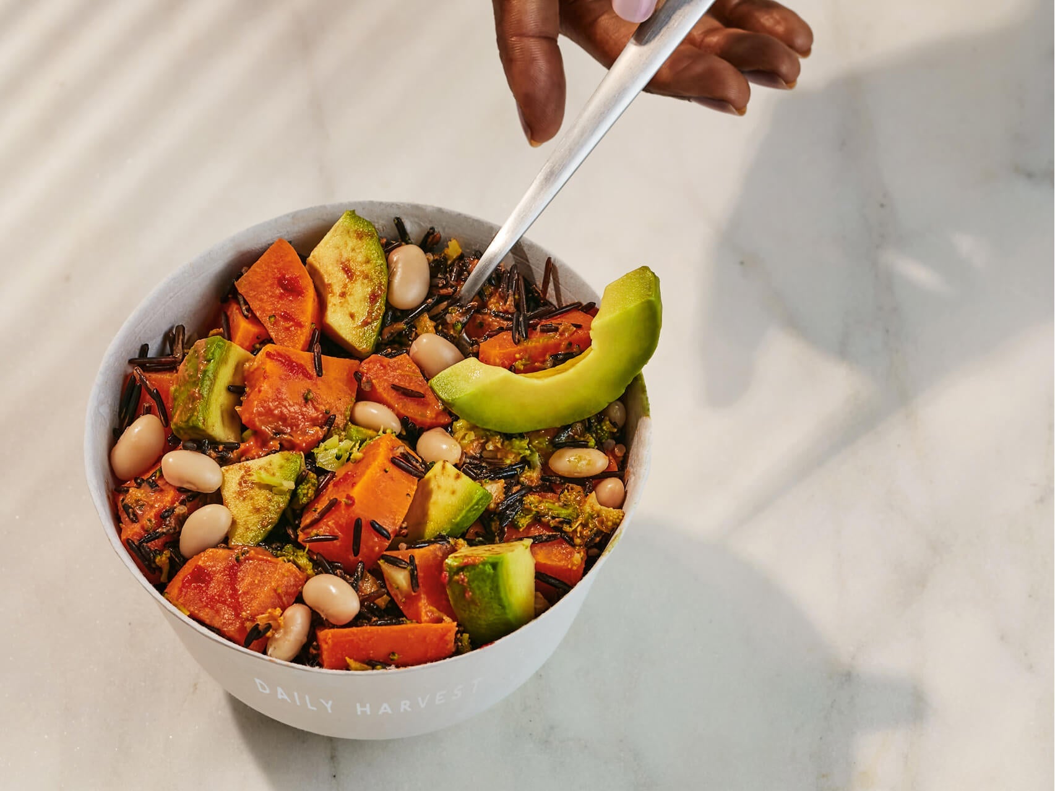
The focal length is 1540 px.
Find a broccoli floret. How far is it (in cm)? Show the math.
Position in the image: (570, 514)
Opposite edges: (521, 506), (619, 522)
Apparent span = sqrt((619 - 521)^2 + (522 - 506)^2) = 99 px
Physical span: about 2.5 cm
Depth = focal length * physical span / apparent span = 1540 * 2.5 / 99 = 38.9 cm
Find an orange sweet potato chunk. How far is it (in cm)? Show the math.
Position in the image: (236, 590)
Opposite edges: (164, 592), (303, 587)
Apparent span = sqrt((303 - 164)^2 + (592 - 587)^2) = 139 px
Physical span: about 3.4 cm
Depth = focal length * physical span / apparent span = 1540 * 3.4 / 139 = 37.7 cm
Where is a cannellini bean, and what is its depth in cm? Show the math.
Position in the image: (137, 447)
Opposite edges: (117, 477), (157, 417)
Apparent span = sqrt((157 - 117)^2 + (477 - 417)^2) = 72 px
Physical span: about 1.8 cm
Depth = focal length * physical span / apparent span = 1540 * 1.8 / 72 = 38.5 cm
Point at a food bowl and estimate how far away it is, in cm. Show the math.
Position in the image: (329, 687)
Opposite edges: (236, 235), (430, 729)
Apparent span = sqrt((430 - 236)^2 + (729 - 235)^2) = 531 px
Physical span: about 13.5 cm
Depth = focal length * physical span / apparent span = 1540 * 13.5 / 531 = 39.2 cm
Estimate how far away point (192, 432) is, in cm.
39.3
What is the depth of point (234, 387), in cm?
39.9
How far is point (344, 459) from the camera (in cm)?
39.1
